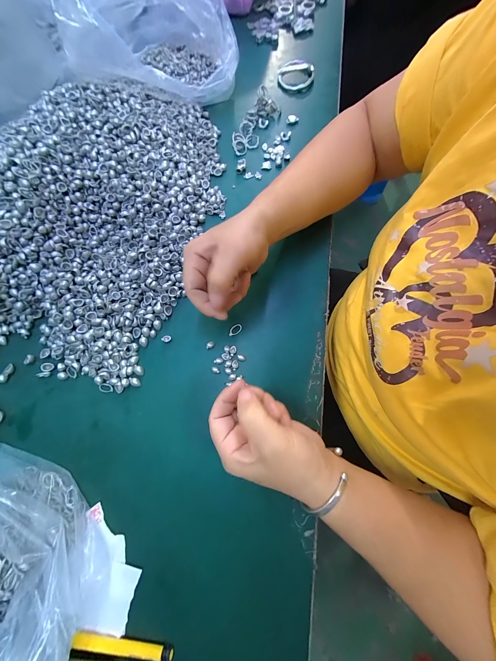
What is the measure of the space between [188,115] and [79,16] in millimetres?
140

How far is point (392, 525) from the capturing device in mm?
183

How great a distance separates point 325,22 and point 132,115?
0.392m

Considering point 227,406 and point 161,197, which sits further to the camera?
point 161,197

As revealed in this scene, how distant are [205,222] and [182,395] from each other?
0.772 ft

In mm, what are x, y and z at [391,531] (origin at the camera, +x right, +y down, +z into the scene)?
(108, 152, 180)

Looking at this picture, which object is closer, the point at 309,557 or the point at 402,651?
the point at 309,557

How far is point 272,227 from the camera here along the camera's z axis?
0.241 meters

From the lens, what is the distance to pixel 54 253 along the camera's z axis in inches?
11.79

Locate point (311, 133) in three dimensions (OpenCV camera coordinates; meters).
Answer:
(0.098, -0.304, 0.369)

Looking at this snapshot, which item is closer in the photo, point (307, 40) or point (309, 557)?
point (309, 557)

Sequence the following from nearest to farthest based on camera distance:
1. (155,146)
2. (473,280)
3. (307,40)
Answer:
(473,280)
(155,146)
(307,40)

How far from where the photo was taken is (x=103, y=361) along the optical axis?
277mm

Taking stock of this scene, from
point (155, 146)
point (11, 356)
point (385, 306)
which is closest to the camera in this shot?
point (385, 306)

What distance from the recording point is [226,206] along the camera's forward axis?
34.2 centimetres

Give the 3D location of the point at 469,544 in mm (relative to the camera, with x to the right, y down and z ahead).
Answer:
(166, 161, 180)

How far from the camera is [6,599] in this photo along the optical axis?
203 mm

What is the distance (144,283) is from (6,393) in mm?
204

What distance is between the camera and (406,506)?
0.191 m

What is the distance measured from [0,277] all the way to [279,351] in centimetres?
34.9

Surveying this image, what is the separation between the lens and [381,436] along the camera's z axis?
27.0 cm

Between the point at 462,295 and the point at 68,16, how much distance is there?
1.700 feet

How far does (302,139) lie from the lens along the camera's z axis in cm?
36.7
